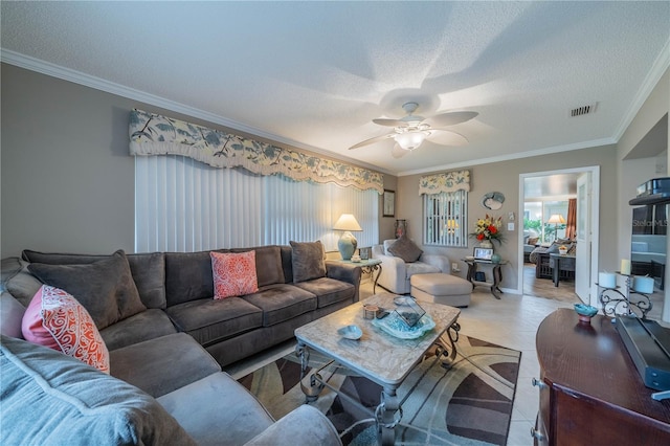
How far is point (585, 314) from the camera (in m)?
1.236
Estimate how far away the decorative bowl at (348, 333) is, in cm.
162.8
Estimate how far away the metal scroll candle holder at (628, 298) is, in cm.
142.7
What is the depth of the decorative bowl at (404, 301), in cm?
224.0
